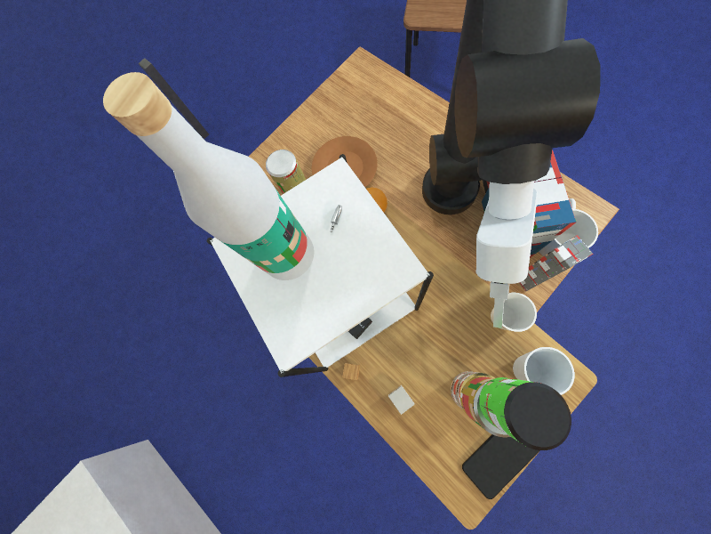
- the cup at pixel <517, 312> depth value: 69.8 cm
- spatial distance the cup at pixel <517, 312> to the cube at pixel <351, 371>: 35.4 cm
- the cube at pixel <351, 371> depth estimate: 69.1 cm
